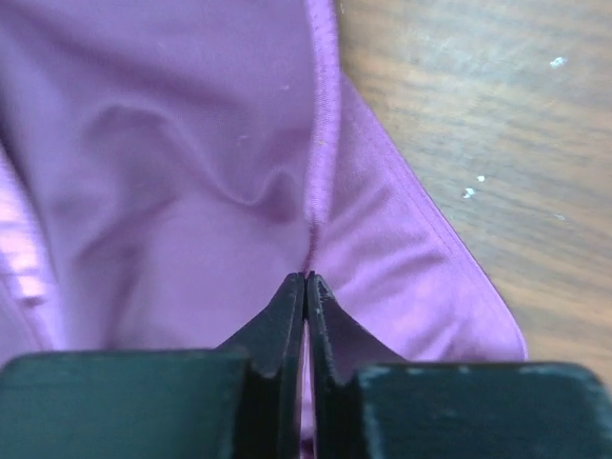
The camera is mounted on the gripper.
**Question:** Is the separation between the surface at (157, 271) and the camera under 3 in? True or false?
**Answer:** False.

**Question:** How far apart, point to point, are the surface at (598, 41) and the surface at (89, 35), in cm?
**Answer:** 16.9

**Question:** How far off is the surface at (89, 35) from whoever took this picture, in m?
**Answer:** 0.140

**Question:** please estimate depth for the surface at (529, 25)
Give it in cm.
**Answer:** 13.2

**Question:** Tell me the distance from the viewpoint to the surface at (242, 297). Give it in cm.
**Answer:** 19.0

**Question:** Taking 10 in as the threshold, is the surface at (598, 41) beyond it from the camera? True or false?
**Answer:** False.

